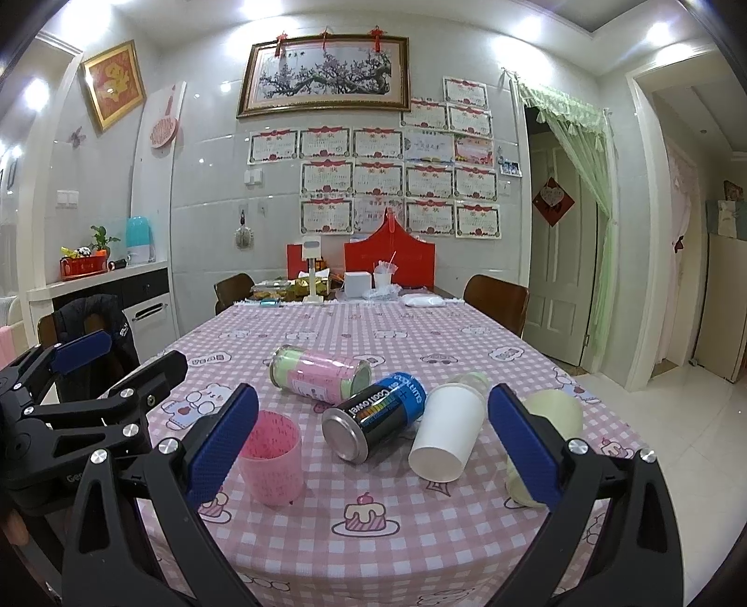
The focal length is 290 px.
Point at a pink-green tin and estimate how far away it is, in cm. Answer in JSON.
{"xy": [322, 376], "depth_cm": 35.6}
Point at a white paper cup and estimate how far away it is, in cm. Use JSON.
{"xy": [448, 432], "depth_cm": 23.7}
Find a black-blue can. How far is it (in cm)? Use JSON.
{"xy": [376, 416], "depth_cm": 26.5}
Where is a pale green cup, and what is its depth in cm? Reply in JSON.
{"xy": [562, 408], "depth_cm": 21.9}
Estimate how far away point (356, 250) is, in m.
1.28
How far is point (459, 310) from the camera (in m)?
0.88
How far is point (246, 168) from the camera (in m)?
1.33
